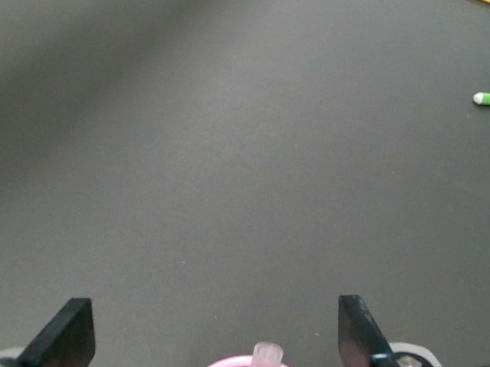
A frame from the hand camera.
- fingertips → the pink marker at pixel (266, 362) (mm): 93
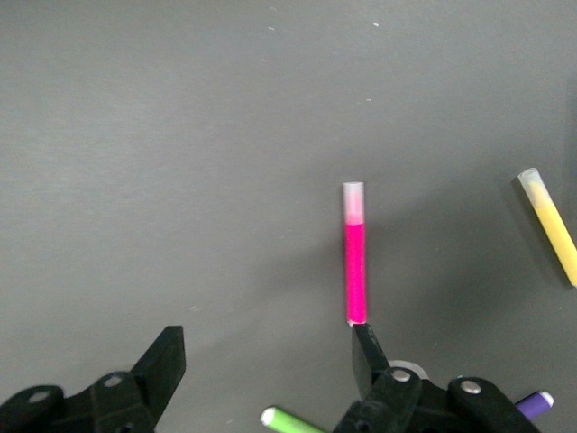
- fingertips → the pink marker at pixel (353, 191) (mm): 173
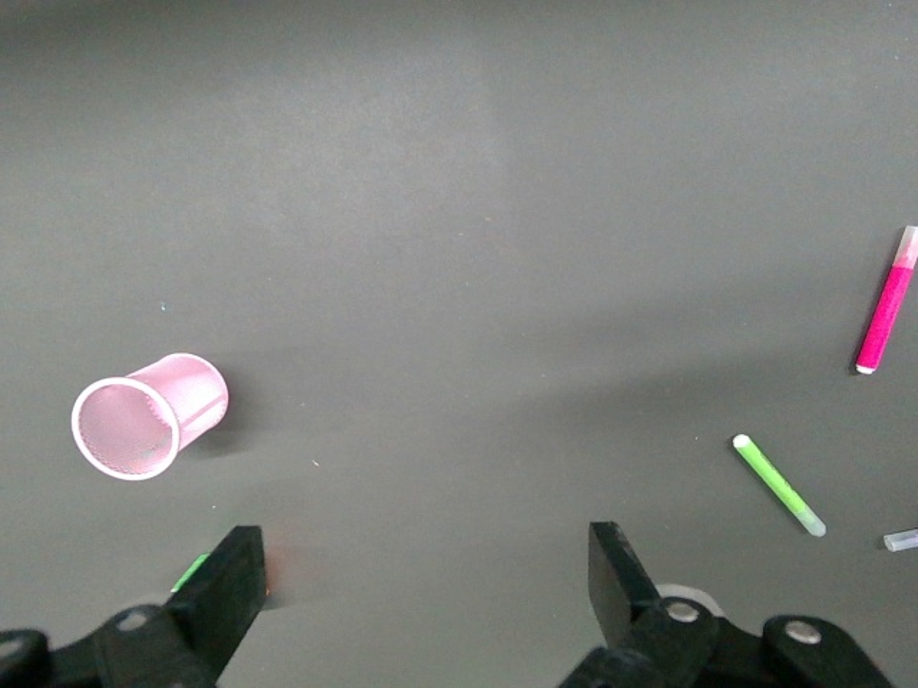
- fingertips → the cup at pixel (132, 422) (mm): 449
